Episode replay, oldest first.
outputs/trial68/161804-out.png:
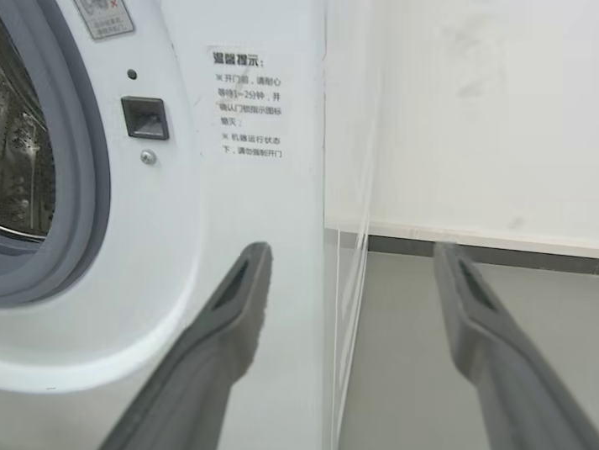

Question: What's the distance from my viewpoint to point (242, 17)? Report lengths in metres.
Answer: 0.175 m from the camera.

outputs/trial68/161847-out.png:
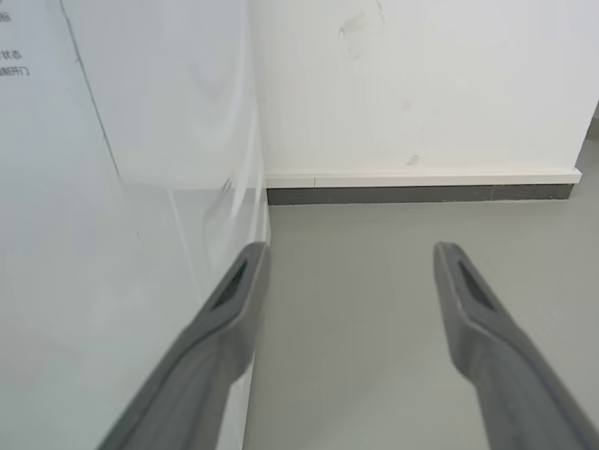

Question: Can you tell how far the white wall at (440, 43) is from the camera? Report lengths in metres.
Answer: That's 0.727 m.

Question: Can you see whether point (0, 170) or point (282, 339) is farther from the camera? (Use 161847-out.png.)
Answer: Point (282, 339) is deeper.

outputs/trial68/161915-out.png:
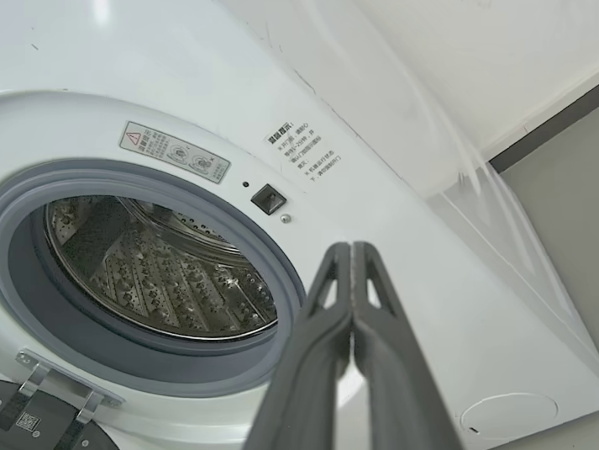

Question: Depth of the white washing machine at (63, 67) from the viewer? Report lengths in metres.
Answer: 0.295 m, roughly.

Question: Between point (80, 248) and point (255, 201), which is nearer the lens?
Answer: That's point (255, 201).

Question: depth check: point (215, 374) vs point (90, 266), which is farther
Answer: The farther one is point (90, 266).

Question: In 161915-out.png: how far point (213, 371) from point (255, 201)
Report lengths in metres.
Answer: Looks like 0.307 m.

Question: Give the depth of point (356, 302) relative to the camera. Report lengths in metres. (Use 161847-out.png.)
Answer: I'd say 0.699 m.

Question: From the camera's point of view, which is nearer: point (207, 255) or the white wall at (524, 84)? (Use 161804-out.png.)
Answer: Point (207, 255) is the nearer one.

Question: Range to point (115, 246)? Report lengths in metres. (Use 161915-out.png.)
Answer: Point (115, 246) sits about 0.784 m away.

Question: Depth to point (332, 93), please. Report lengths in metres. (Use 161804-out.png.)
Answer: Approximately 0.202 m.

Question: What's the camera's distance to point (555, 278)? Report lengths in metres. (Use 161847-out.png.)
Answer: Looks like 0.707 m.

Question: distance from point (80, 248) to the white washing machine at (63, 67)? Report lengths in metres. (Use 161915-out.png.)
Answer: Close to 0.407 m.

